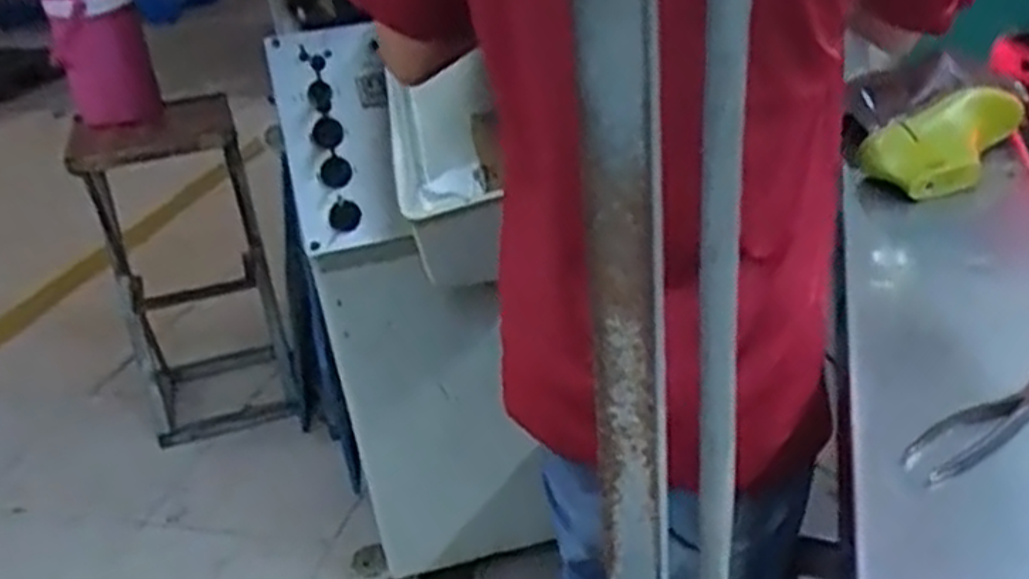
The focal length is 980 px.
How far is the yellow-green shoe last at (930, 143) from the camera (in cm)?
121.0
